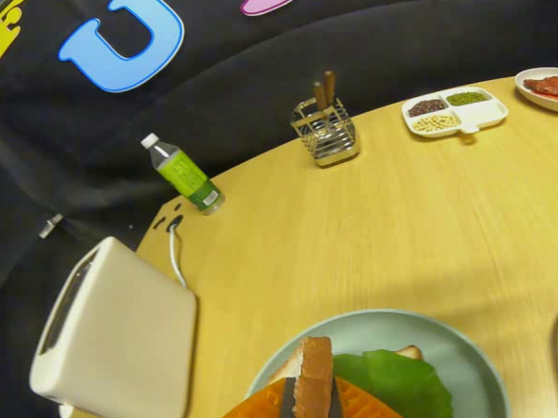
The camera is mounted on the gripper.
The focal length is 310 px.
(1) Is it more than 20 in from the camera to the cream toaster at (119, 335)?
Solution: No.
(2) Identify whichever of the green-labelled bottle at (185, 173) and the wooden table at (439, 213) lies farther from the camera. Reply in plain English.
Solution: The green-labelled bottle is deeper.
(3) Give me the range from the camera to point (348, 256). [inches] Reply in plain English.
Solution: Its depth is about 12 in.
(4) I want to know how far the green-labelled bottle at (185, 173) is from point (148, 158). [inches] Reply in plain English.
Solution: About 12 in.
